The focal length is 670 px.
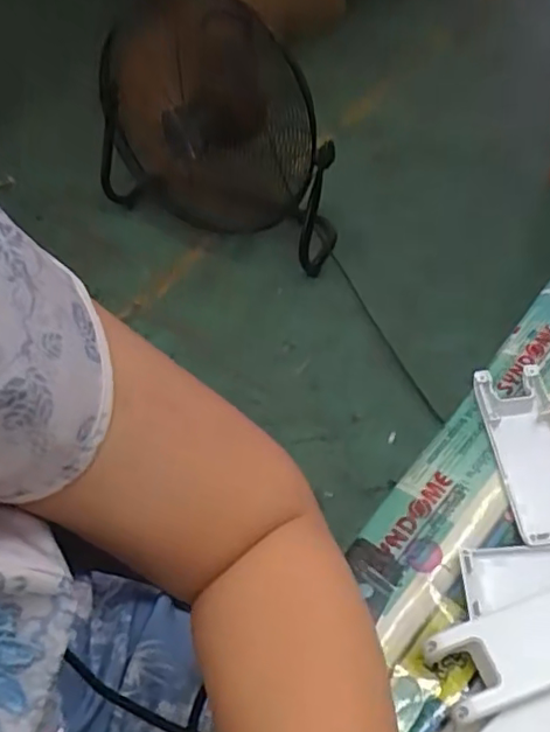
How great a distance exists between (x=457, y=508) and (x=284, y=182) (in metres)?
1.179

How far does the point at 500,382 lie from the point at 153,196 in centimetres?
125.3

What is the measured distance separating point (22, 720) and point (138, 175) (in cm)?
140.2

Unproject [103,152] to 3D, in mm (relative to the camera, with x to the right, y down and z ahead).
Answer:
(-378, -471, 1502)

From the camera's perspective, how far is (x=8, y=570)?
0.220m

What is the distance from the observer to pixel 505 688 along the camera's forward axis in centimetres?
29.3

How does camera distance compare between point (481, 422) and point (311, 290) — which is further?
point (311, 290)

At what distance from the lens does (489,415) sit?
0.386 metres

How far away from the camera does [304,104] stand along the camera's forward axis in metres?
1.220

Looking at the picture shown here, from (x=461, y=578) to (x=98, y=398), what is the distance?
0.684ft

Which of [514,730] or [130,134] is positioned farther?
[130,134]

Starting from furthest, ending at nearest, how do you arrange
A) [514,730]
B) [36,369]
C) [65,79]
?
[65,79] > [514,730] > [36,369]

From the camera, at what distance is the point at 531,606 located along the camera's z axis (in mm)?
317

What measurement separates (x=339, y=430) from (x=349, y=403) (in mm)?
58

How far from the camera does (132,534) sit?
0.928ft

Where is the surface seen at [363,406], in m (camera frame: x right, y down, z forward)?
(0.168, 0.077, 1.270)

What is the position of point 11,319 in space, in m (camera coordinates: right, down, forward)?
(-0.076, -0.013, 0.195)

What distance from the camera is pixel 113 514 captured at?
0.274 metres

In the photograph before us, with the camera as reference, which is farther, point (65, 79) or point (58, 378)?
point (65, 79)

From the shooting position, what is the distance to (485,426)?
38.8cm

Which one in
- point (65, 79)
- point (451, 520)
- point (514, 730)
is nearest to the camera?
point (514, 730)

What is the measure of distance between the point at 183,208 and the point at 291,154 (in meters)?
0.336

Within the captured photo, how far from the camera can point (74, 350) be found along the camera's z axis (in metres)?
0.229
